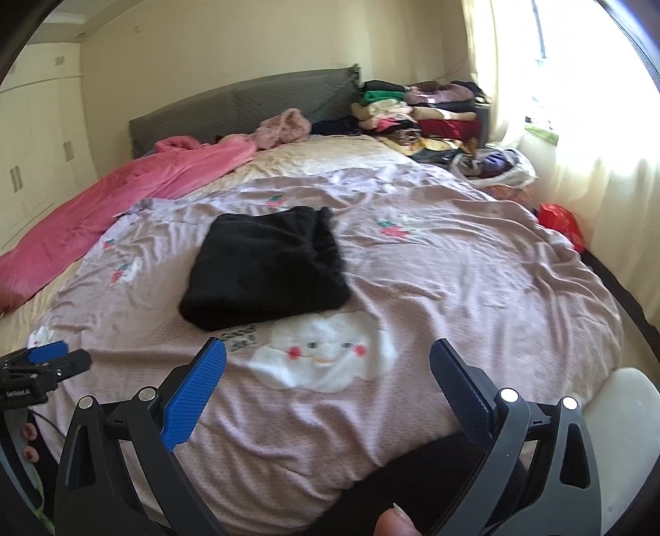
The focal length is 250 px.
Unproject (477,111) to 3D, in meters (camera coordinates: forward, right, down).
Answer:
(1.392, 1.138, -1.210)

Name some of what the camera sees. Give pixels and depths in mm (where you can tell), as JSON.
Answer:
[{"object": "lilac quilt", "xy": [474, 279], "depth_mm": 310}, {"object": "pink blanket", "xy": [102, 211]}, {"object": "black garment", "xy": [263, 268], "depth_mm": 297}]

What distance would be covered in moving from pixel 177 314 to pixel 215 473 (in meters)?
0.218

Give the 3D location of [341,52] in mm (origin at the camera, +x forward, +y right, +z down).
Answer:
(1716, 123, -2031)

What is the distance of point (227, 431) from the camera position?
177mm

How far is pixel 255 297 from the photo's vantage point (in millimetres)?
271

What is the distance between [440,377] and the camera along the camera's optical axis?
92 millimetres

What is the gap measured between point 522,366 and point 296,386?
0.755 feet

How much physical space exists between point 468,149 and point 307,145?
3.866ft

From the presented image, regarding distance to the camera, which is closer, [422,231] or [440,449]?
[440,449]

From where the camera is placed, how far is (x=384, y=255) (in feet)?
1.199

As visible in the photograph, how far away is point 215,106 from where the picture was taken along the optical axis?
1.700 metres

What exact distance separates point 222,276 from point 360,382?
19.5 centimetres

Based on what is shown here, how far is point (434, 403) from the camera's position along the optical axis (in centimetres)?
18.7

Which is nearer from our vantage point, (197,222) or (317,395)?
(317,395)

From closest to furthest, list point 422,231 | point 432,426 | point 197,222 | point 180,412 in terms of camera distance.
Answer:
point 180,412 → point 432,426 → point 422,231 → point 197,222

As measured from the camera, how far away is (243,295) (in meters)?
0.270

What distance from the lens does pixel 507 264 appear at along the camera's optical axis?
0.327m
